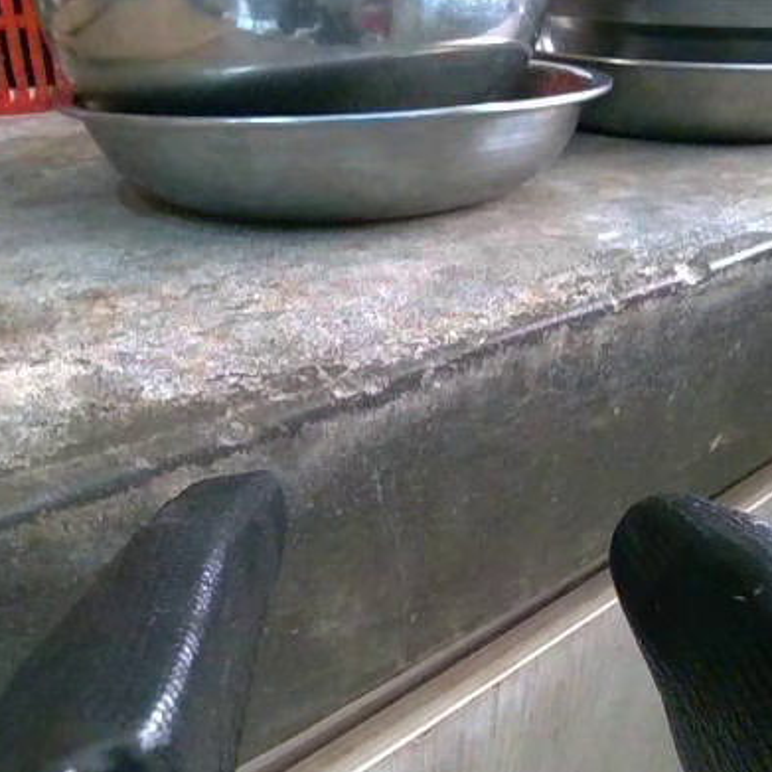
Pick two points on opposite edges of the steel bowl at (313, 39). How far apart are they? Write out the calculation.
True size ≈ 13.0 cm
Edge pixels: (54, 39), (534, 39)
Size in pixels = 534 − 54 = 480 px
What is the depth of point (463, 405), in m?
0.153
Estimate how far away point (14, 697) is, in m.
0.061
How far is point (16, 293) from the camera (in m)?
0.174
